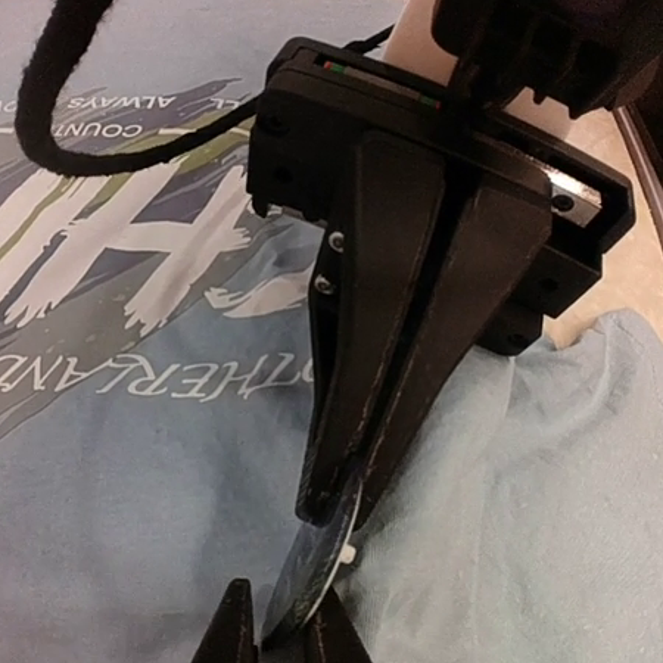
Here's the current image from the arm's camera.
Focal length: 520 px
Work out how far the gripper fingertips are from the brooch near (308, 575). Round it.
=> 0.01 m
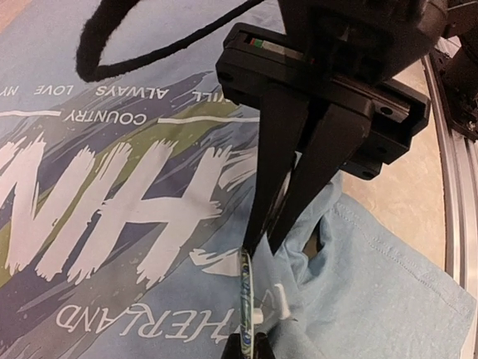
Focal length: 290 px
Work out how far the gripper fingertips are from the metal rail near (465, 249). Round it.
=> 0.24 m
